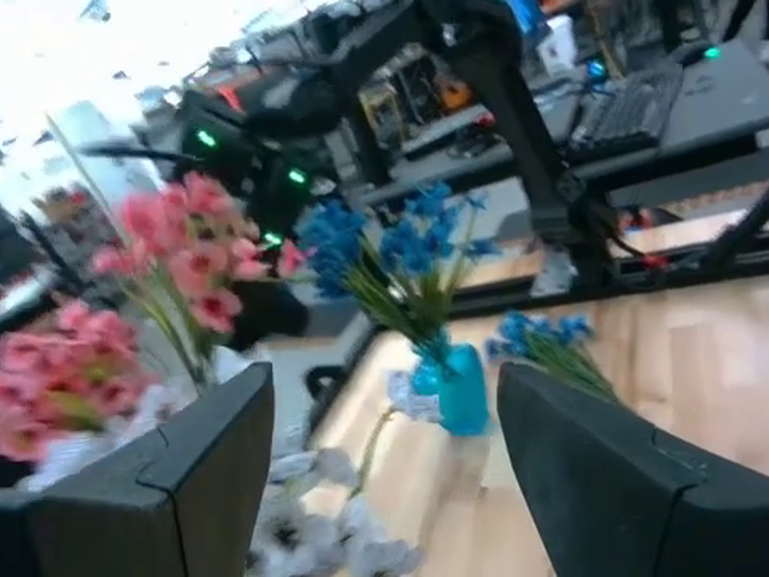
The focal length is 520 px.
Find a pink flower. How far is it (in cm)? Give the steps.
Position in the image: (217, 306)
Edge pixels: (208, 327), (224, 290)
Apparent size = sqrt((224 - 208)^2 + (327 - 290)^2) = 40 px
Real size ≈ 3.2 cm
Distance from the camera = focal length * real size / apparent size = 520 * 3.2 / 40 = 41.6 cm
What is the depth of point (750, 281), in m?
0.604
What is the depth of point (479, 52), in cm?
56.2
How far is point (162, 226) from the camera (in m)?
0.401
